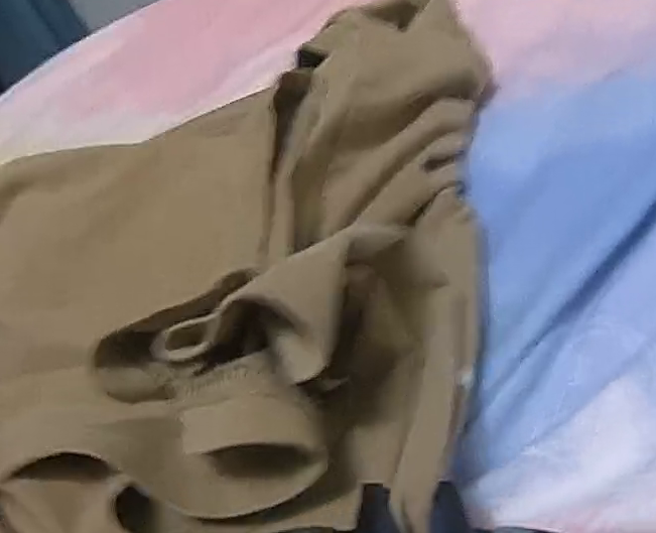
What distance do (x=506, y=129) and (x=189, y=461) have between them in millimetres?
195

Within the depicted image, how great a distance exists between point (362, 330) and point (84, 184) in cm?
21.9

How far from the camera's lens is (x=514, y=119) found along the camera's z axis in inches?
12.08

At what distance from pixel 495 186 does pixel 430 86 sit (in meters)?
0.058

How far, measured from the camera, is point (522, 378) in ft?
0.677

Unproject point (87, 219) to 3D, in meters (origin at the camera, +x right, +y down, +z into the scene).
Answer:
(-0.110, -0.023, 0.330)

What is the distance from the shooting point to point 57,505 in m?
0.180

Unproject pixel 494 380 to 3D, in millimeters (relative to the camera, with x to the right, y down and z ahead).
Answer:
(46, 32, 204)

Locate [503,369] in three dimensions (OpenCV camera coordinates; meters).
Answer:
(0.050, 0.029, 0.207)

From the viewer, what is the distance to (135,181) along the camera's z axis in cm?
34.2

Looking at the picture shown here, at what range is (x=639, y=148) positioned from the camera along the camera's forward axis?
25.8 cm

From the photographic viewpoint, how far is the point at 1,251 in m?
0.330

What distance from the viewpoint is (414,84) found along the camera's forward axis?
305 millimetres

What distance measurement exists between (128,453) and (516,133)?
0.664 ft

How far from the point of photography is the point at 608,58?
0.311 metres

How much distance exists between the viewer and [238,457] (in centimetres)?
17.9
